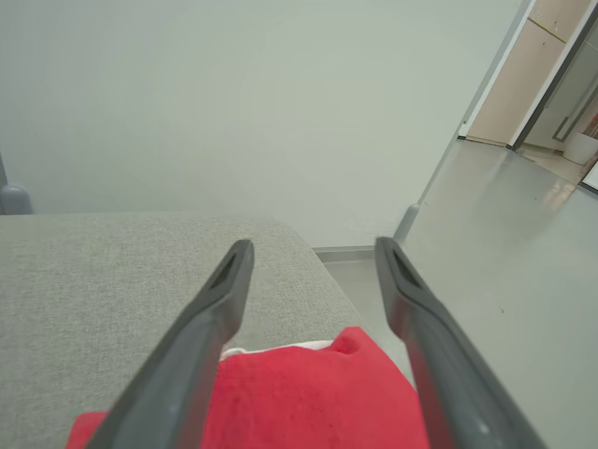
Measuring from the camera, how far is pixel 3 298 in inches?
8.88

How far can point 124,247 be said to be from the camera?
1.001 feet

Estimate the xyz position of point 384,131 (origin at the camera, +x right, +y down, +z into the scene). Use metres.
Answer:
(0.220, -0.238, 0.784)

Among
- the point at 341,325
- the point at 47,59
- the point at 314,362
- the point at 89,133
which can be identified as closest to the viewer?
the point at 314,362

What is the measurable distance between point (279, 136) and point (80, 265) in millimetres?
489

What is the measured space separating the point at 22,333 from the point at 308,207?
674mm

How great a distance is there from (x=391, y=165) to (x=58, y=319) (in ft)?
2.67

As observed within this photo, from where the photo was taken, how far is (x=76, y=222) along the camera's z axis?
12.69 inches

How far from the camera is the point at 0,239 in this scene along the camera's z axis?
27.4 cm

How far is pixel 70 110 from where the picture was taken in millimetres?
502

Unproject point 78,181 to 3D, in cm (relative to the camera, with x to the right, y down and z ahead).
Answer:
(-41.7, -8.1, 57.7)

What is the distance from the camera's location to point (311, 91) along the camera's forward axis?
644mm

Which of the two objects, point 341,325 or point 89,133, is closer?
point 341,325

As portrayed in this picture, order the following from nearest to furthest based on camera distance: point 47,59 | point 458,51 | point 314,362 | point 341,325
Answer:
point 314,362, point 341,325, point 47,59, point 458,51

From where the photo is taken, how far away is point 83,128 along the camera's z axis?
52.5 centimetres

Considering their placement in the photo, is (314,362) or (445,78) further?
(445,78)

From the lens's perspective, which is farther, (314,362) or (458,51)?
(458,51)

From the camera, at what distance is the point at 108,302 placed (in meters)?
0.25

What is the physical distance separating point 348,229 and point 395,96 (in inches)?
15.66

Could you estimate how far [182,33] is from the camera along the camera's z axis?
49.8cm

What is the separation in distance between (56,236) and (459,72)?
2.907ft

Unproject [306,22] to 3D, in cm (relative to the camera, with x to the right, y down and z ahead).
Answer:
(1.4, -37.4, 56.2)

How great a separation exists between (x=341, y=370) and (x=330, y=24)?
61.2 centimetres
